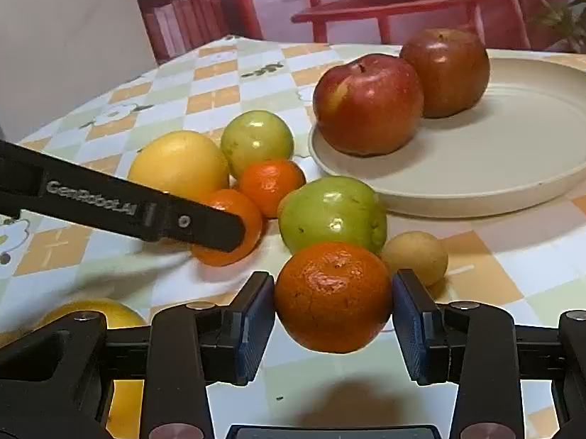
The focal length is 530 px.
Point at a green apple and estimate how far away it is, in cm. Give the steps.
Position in the image: (331, 207)
Endpoints: (279, 213), (385, 214)
Span in the image = √((385 - 279)² + (214 - 213)²) = 106 px
Physical span ≈ 4.8 cm
Distance = focal length × physical span / span in the image = 530 × 4.8 / 106 = 24.0 cm
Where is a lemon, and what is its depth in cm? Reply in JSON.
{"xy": [181, 162], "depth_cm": 28.0}
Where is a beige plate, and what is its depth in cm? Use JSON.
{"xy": [544, 124], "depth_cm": 32.0}
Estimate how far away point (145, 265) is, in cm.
28.1
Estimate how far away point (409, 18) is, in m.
0.982
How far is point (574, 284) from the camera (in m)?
0.202
